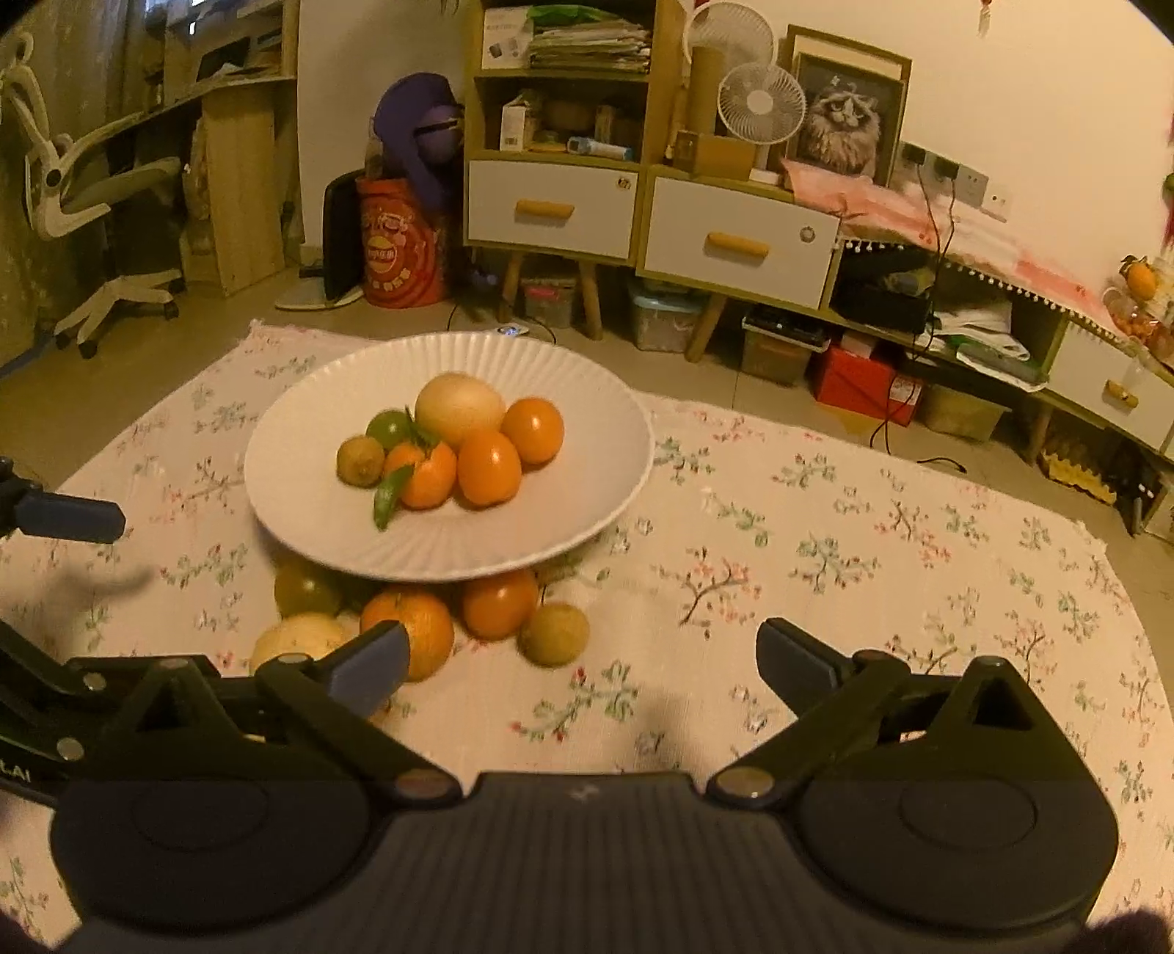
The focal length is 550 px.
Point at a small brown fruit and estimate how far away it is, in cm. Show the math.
Position in the image: (555, 635)
Edge pixels: (535, 665), (575, 606)
Span in pixels = √((575 − 535)² + (665 − 606)²) = 71 px
True span ≈ 2.9 cm
Depth = focal length × true span ÷ span in pixels = 550 × 2.9 ÷ 71 = 22.5 cm
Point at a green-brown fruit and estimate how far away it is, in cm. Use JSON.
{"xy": [304, 587], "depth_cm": 21.2}
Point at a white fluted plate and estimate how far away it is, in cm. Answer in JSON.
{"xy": [293, 478], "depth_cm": 25.0}
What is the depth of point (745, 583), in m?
0.256
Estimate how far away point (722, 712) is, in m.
0.202
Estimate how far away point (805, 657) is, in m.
0.104
